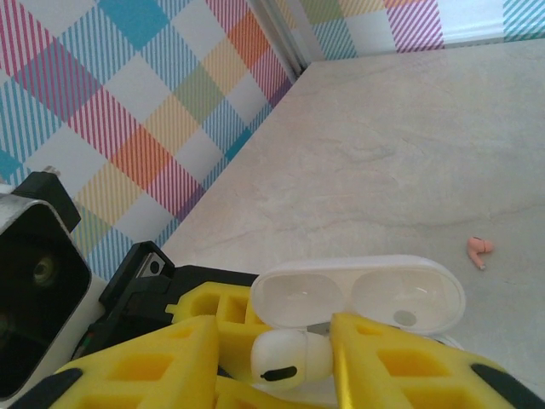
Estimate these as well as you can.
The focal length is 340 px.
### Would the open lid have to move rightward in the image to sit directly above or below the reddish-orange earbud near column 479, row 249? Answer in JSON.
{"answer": "yes"}

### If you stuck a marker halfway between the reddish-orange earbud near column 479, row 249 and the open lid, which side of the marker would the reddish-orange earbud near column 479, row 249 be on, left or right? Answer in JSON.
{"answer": "right"}

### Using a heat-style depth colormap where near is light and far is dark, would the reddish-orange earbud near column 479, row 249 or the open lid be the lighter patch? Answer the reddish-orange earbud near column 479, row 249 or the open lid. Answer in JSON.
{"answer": "the open lid"}

